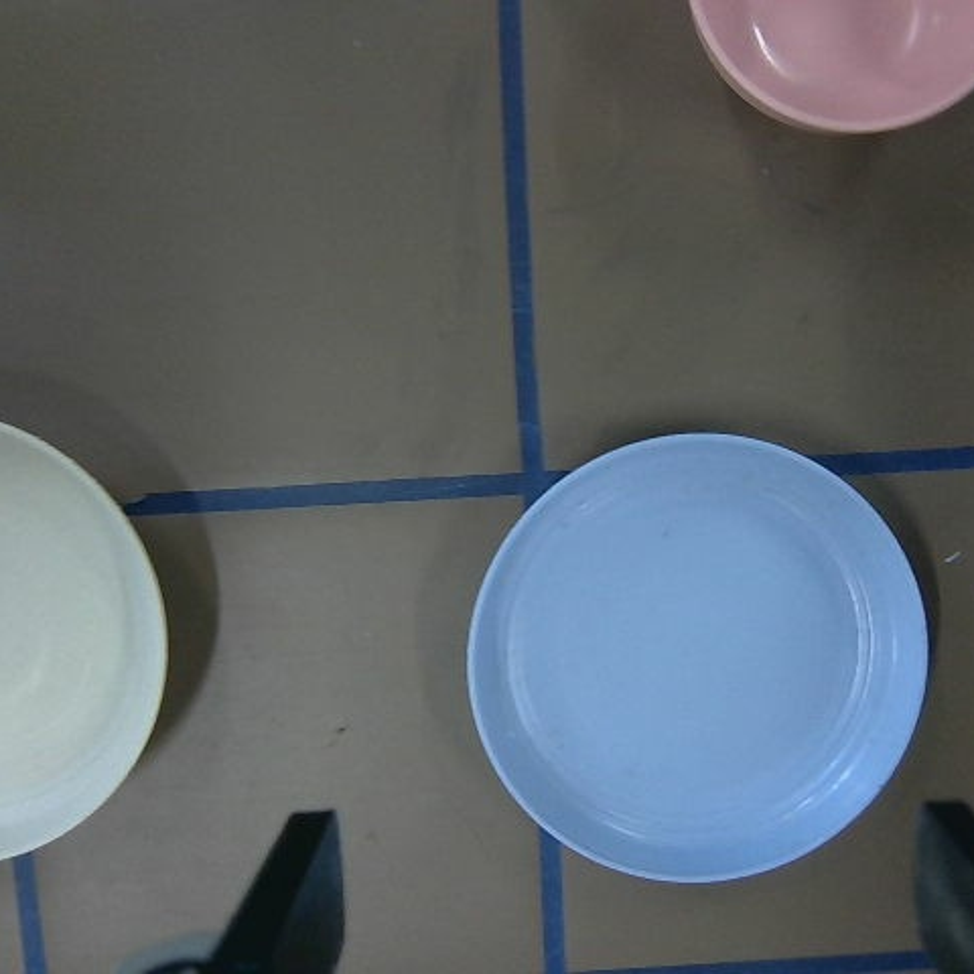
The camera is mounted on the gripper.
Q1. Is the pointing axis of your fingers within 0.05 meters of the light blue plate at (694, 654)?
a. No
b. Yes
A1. a

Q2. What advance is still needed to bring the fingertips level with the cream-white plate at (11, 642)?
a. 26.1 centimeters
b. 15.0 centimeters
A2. a

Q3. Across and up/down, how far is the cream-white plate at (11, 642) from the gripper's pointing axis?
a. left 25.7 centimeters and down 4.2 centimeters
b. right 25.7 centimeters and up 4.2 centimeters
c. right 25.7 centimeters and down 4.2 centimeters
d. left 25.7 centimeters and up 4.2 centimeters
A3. a

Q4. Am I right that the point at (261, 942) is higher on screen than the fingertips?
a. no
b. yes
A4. a

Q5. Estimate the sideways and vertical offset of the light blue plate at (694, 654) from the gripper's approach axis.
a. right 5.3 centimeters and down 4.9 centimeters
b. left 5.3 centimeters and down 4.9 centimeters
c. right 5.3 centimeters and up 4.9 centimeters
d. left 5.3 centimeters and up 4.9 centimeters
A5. a

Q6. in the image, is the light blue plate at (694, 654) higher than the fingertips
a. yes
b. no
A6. a

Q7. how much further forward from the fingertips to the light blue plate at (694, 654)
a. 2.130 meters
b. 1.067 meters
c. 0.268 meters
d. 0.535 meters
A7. c

